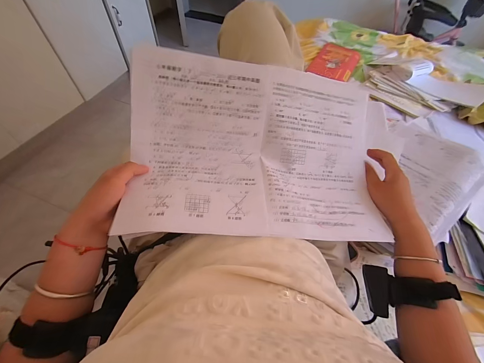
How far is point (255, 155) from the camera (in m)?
0.31
